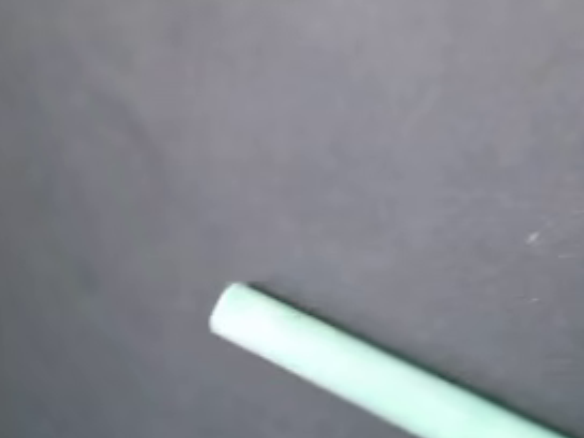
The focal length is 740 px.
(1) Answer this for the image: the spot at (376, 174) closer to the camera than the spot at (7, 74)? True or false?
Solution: true
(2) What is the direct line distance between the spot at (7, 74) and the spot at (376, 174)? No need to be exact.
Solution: 0.08 m
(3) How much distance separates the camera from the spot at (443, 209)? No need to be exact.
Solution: 0.11 m
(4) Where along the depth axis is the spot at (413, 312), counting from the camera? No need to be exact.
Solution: 0.12 m
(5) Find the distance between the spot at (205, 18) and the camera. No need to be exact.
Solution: 0.12 m
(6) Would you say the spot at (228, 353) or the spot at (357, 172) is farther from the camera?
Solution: the spot at (228, 353)
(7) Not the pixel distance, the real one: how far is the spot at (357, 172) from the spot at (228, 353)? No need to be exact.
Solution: 0.05 m
